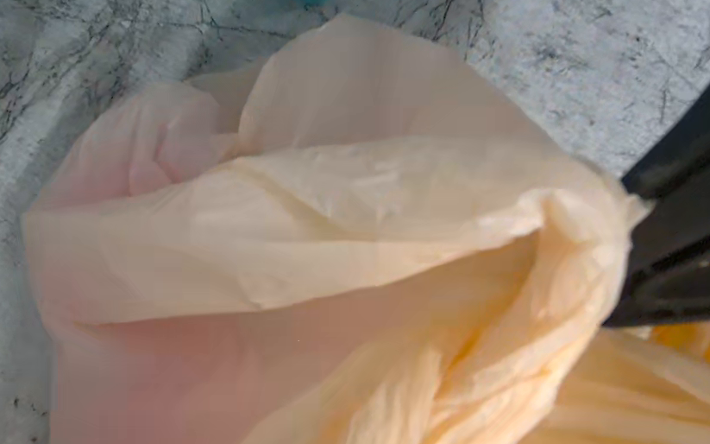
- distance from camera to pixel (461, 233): 9.5 cm.
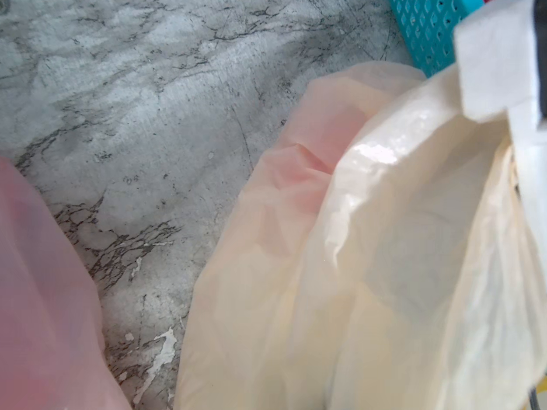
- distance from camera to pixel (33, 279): 15.3 cm.
